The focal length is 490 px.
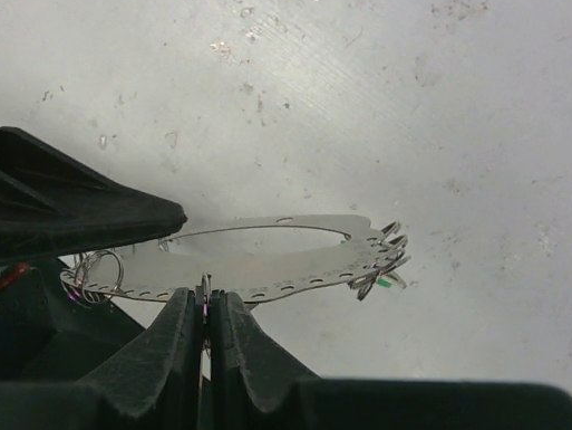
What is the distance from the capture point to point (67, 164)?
169 millimetres

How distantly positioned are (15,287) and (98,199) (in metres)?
0.07

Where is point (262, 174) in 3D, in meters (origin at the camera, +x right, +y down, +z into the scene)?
(-0.020, -0.032, 0.390)

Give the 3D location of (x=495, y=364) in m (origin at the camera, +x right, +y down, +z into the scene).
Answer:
(0.165, 0.120, 0.408)

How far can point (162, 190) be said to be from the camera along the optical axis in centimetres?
39.4

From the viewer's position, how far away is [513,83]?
0.38 metres

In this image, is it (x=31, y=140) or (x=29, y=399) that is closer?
(x=29, y=399)

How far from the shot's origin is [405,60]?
1.234 feet

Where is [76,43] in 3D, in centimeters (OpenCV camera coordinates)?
(-17.0, -14.0, 37.7)

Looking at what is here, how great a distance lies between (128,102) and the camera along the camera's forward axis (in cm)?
38.4

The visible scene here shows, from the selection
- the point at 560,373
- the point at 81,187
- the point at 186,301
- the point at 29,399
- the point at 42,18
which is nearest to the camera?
the point at 29,399

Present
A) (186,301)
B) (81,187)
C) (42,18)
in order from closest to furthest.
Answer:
(186,301) → (81,187) → (42,18)

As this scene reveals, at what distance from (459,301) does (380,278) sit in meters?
0.06

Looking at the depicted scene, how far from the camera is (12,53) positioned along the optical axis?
37.9 centimetres

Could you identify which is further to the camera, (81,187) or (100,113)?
(100,113)

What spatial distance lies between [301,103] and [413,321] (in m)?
0.20

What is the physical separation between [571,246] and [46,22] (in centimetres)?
44.5

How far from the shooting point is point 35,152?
17.0 cm

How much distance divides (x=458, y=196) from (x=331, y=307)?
0.13 m

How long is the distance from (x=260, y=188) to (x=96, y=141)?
14.2 cm

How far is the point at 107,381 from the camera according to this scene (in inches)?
2.77

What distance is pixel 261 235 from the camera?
1.298 feet
